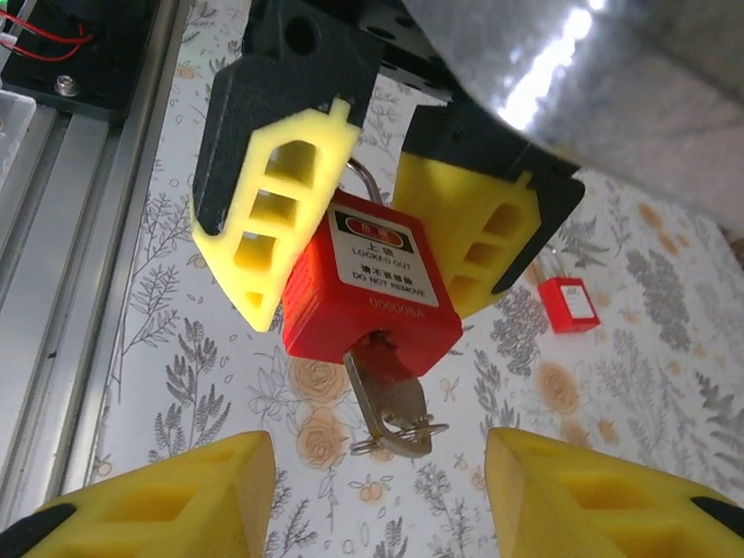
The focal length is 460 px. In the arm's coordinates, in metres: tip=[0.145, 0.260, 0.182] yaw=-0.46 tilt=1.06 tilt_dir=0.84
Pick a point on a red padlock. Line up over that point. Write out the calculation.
Red padlock: pixel (370, 290)
Going straight down, the gripper lands at: (381, 451)
Error right in the image ≈ -0.007 m
Error up in the image ≈ 0.031 m
Image right, in the arm's axes = (cos(yaw), sin(yaw)) = (cos(-0.46), sin(-0.46)) = (0.896, -0.444)
Image up, in the arm's axes = (-sin(yaw), cos(yaw)) = (0.444, 0.896)
Move = error right · image right + error up · image up = -0.007 · (0.896, -0.444) + 0.031 · (0.444, 0.896) = (0.007, 0.031) m
New position = tip + move = (0.145, 0.260) + (0.007, 0.031) = (0.152, 0.291) m
Distance to move = √(0.007² + 0.031²) = 0.032 m
Lined up before moving (within 0.02 m)? 0.032 ≥ 0.02, so no
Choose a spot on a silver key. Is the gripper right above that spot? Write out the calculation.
Silver key: pixel (391, 401)
Going straight down, the gripper lands at: (381, 451)
Error right in the image ≈ -0.001 m
Error up in the image ≈ 0.009 m
Image right, in the arm's axes = (cos(yaw), sin(yaw)) = (cos(-0.46), sin(-0.46)) = (0.896, -0.444)
Image up, in the arm's axes = (-sin(yaw), cos(yaw)) = (0.444, 0.896)
Move = error right · image right + error up · image up = -0.001 · (0.896, -0.444) + 0.009 · (0.444, 0.896) = (0.003, 0.009) m
New position = tip + move = (0.145, 0.260) + (0.003, 0.009) = (0.148, 0.269) m
Distance to move = √(0.003² + 0.009²) = 0.009 m
Lined up (within 0.02 m)? 0.009 < 0.02, so yes
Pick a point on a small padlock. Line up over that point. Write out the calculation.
Small padlock: pixel (570, 301)
Going straight down, the gripper lands at: (381, 451)
Error right in the image ≈ 0.249 m
Error up in the image ≈ 0.166 m
Image right, in the arm's axes = (cos(yaw), sin(yaw)) = (cos(-0.46), sin(-0.46)) = (0.896, -0.444)
Image up, in the arm's axes = (-sin(yaw), cos(yaw)) = (0.444, 0.896)
Move = error right · image right + error up · image up = 0.249 · (0.896, -0.444) + 0.166 · (0.444, 0.896) = (0.297, 0.038) m
New position = tip + move = (0.145, 0.260) + (0.297, 0.038) = (0.442, 0.298) m
Distance to move = √(0.297² + 0.038²) = 0.299 m
Lined up before moving (within 0.02 m)? 0.299 ≥ 0.02, so no
